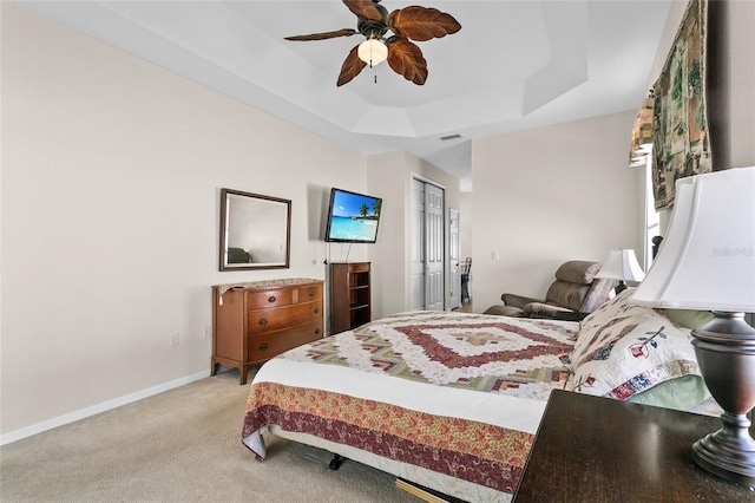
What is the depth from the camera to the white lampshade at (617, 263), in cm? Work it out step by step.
Edge pixels: (595, 275), (644, 275)
Actual size across the line of sight: about 36.7 cm
Size in the image = 644 - 595 = 49 px
Focal length: about 360 px
Distance from the camera = focal length * actual size / size in the image = 360 * 36.7 / 49 = 269.6 cm
